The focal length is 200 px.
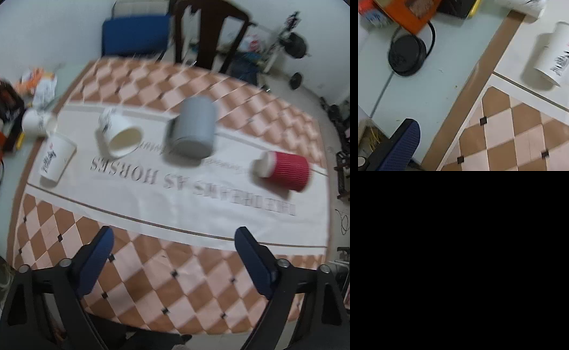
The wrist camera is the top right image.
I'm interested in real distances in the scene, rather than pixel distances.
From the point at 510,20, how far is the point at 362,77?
15.31 inches

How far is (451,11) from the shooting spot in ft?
1.337

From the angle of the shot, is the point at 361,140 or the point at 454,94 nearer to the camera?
the point at 454,94

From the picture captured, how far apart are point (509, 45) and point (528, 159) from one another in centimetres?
21.9

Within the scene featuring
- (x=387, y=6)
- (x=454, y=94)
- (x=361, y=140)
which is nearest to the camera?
(x=387, y=6)

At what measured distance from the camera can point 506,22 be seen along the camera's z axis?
1.256ft

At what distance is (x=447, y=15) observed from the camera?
431mm

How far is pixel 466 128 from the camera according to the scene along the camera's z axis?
14.41 inches

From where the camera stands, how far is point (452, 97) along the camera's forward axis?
1.270 feet

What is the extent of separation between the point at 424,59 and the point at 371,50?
17.5 cm

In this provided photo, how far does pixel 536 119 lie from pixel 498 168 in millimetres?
113

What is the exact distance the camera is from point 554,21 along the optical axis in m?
0.353

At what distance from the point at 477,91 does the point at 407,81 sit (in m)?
0.159

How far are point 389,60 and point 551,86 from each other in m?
0.344

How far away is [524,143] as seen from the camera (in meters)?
0.330

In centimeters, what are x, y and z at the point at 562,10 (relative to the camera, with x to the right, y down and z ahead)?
(20.2, -15.3, 35.1)

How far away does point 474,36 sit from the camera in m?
0.401

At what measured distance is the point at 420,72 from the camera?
0.419 m

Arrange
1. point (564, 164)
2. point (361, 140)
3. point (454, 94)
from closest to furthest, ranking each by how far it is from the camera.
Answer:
point (564, 164)
point (454, 94)
point (361, 140)

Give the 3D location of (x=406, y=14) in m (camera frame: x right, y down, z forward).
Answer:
(-0.120, -0.140, 0.378)

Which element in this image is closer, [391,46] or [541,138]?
[541,138]

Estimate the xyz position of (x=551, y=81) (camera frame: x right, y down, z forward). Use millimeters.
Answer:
(152, -4, 321)

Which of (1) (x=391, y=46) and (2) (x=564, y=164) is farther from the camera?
(1) (x=391, y=46)
